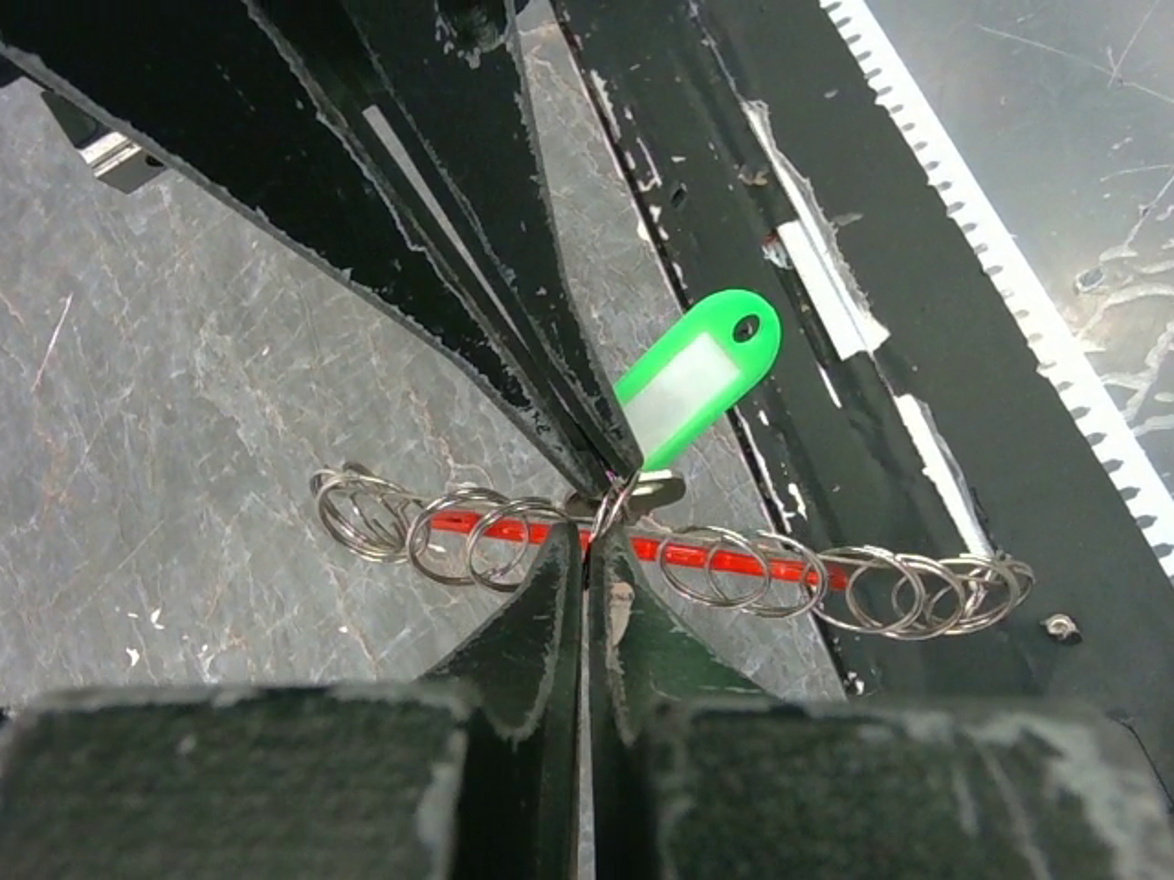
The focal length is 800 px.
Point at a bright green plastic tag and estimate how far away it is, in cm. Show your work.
Location: (707, 362)
Opposite edges: (659, 339), (728, 408)
Apparent size = √((728 - 659)² + (408 - 339)²) = 98 px
True size ≈ 1.8 cm
Depth = focal length × true size / apparent size = 800 × 1.8 / 98 = 14.7 cm
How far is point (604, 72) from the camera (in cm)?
40.7
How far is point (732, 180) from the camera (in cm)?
36.6
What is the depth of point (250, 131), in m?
0.08
